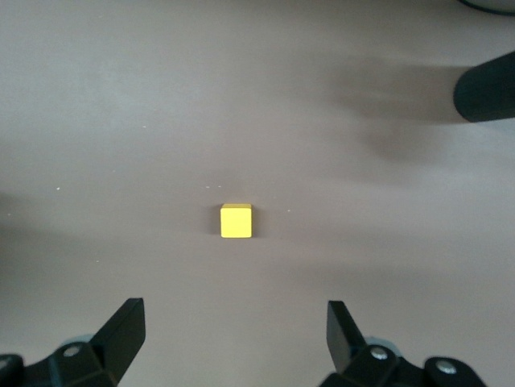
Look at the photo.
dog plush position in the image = no dog plush visible
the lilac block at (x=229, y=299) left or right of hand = not visible
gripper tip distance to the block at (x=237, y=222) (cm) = 35.1
